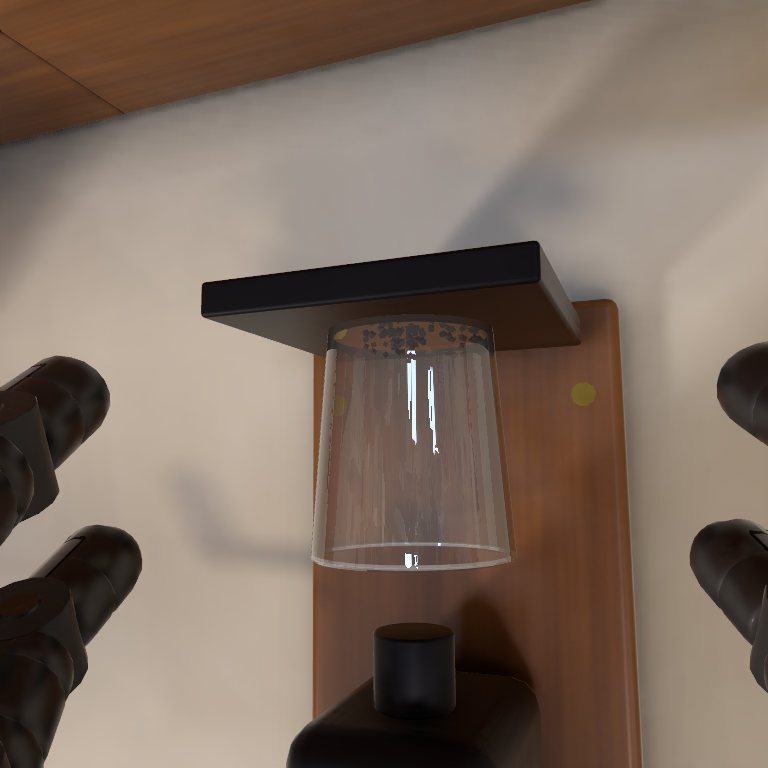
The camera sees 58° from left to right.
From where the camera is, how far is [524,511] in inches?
11.32

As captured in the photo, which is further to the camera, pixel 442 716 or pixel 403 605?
pixel 403 605

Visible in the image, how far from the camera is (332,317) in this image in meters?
0.23

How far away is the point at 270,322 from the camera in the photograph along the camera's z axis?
0.24 metres

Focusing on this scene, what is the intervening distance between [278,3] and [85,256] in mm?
190

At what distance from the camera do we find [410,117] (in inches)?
13.66

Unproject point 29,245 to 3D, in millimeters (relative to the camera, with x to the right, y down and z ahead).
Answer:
(-220, -86, 433)

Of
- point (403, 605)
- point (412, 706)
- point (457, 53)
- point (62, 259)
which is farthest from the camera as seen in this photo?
point (62, 259)

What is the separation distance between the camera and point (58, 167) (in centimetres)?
43.2

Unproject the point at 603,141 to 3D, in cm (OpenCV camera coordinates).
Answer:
(9.8, -10.8, 31.1)

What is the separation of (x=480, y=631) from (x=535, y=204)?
189 mm

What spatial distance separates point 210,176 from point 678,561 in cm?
30.4

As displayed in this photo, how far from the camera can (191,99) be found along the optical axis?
0.40 m

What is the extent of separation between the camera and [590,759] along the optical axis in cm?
26.8

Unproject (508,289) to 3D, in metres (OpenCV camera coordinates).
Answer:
(0.035, -0.027, 0.196)

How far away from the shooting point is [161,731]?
36.0cm

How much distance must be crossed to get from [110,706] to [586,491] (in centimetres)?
27.8

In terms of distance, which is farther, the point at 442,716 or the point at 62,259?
the point at 62,259

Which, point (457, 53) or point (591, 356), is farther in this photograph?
point (457, 53)

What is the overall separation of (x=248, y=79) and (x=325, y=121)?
0.05 metres

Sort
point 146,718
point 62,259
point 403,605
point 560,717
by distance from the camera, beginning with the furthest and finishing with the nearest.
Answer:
point 62,259 → point 146,718 → point 403,605 → point 560,717

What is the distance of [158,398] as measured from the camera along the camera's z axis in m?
0.38

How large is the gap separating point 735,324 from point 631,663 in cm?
14.1
